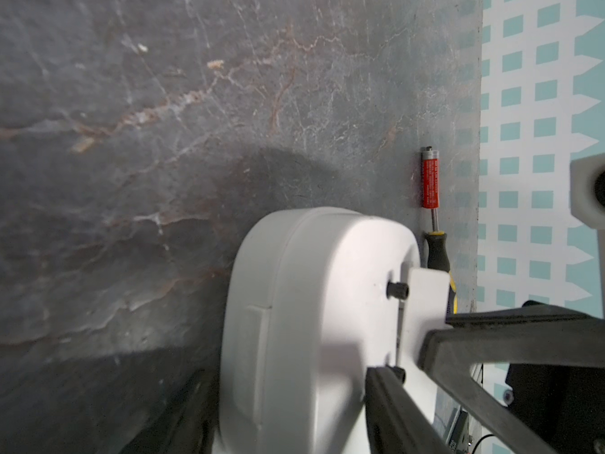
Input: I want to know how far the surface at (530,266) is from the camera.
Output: approx. 22.9 inches
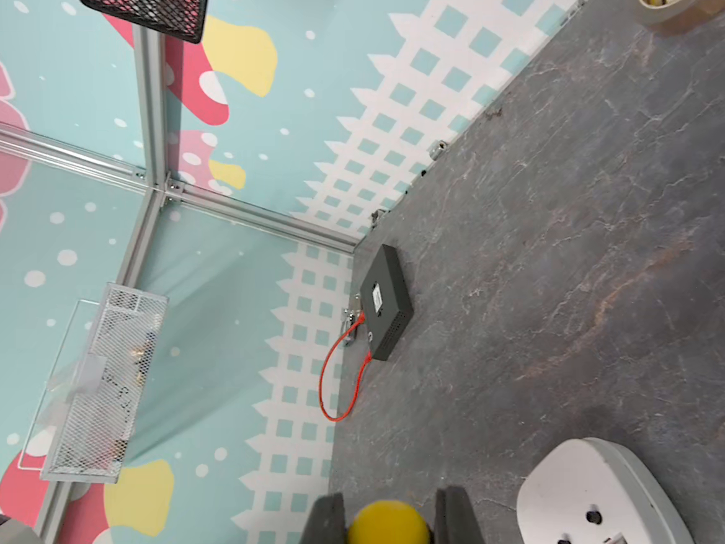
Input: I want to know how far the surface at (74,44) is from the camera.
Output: approx. 23.6 inches
